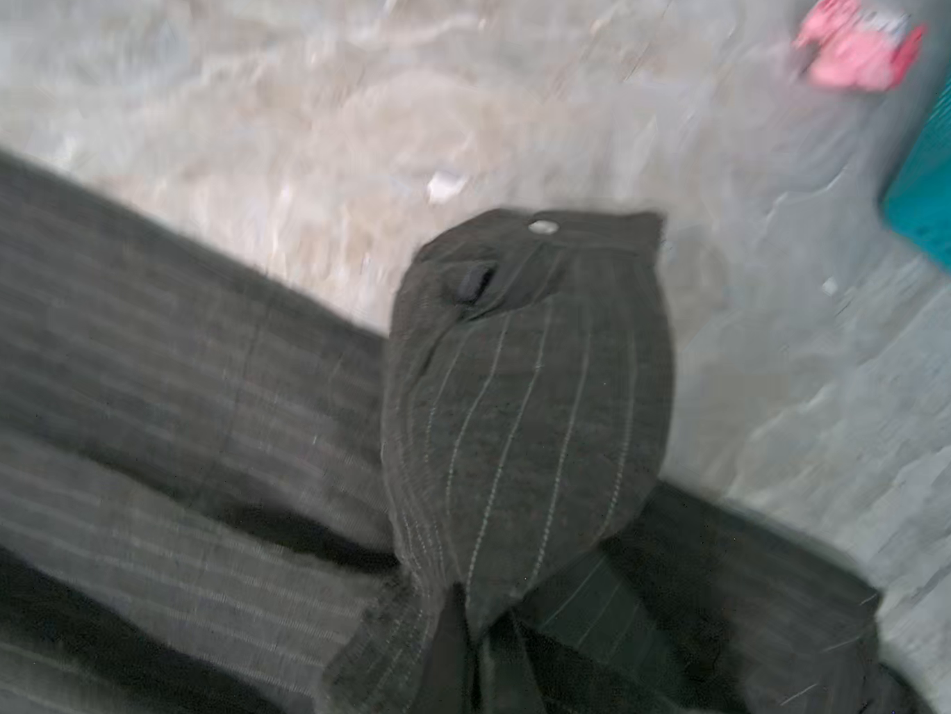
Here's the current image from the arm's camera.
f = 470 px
[request] Camera distance of the small pink toy at column 865, row 55? No need to be exact. Use a full sentence.
[reply] The z-distance from the camera to the small pink toy at column 865, row 55 is 28 centimetres.
[request] Report the depth value at the cloth at column 171, row 522. No need to be exact. Use a full sentence.
[reply] The distance between the lens and the cloth at column 171, row 522 is 23 centimetres.
[request] I'm curious how long the small pink toy at column 865, row 55 is. No need to be exact. Use a full sentence.
[reply] Tip to tip, the small pink toy at column 865, row 55 measures about 7 centimetres.
